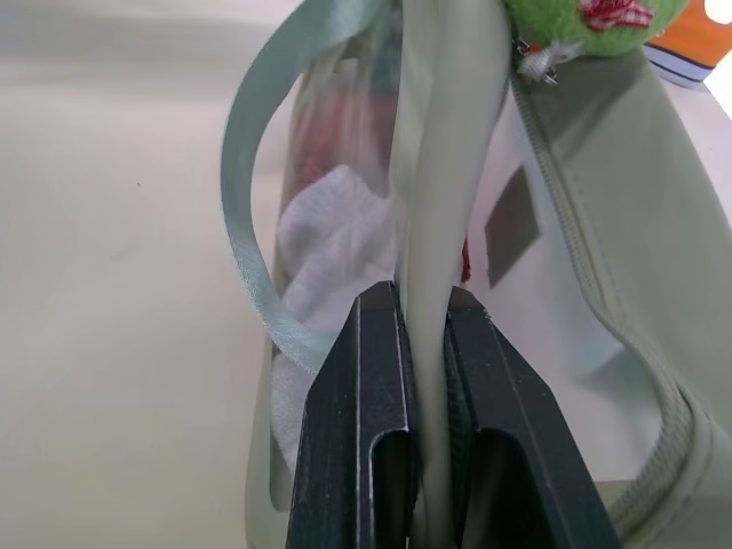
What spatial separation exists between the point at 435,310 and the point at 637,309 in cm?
5.1

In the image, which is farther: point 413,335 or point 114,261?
point 114,261

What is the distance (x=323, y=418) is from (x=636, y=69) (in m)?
0.11

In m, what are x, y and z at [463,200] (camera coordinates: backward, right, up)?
(-0.073, 0.017, 0.012)

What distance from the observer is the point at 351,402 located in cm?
5.9

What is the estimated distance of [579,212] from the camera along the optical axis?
0.335 feet

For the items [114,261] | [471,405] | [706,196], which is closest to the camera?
[471,405]

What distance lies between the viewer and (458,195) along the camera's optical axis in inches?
2.85

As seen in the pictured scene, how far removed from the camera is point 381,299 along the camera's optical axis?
74 millimetres

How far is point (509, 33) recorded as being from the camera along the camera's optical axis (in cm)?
8.3

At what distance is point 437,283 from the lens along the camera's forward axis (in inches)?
2.77

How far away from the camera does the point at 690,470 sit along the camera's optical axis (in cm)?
6.6

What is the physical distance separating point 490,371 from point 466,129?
39 millimetres

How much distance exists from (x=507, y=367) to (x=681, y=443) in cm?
3.3

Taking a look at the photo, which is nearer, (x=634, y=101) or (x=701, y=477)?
(x=701, y=477)

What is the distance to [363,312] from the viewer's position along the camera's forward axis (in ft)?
0.23

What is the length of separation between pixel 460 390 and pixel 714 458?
0.04 metres

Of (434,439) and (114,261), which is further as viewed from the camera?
(114,261)

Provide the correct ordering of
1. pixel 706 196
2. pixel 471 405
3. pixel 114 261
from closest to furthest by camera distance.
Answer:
pixel 471 405
pixel 706 196
pixel 114 261

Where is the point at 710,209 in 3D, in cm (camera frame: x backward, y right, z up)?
(-9.8, 7.7, 1.4)

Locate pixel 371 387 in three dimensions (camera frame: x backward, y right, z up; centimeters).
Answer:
(-6.1, 0.1, -1.5)

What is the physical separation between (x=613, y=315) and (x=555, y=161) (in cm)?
3.9

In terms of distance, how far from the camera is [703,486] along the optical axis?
2.54 inches
